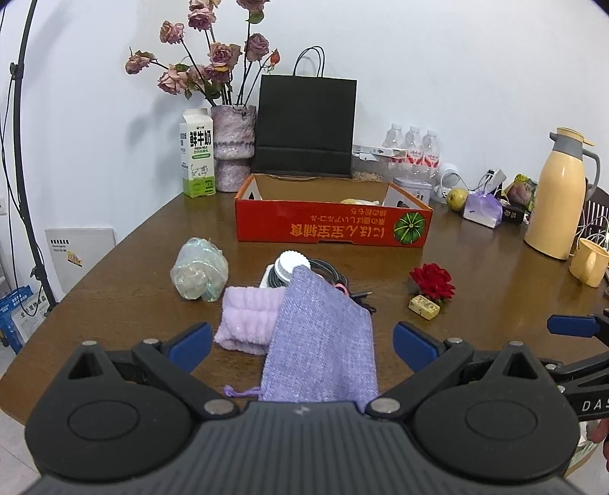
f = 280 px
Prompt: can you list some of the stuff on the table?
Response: flowers in a vase, milk carton, black paper bag, red box, water bottles, yellow jug, purple pouch

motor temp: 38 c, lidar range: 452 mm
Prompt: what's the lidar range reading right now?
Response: 452 mm

Prompt: Is the surface at (113, 291) more remote from the camera than the surface at (178, 91)? Yes or no?
Response: no

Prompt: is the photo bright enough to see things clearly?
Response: yes, bright and mostly sharp

Prompt: I want to know how far the purple pouch at (324, 343) is from the camera. No need to be exact. Tell me briefly.
Response: About 22 centimetres from the camera.

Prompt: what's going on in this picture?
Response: a robot with two grippers faces a round brown table with a purple drawstring pouch, a rolled towel, a red cardboard box, a vase of flowers and other household items on it.

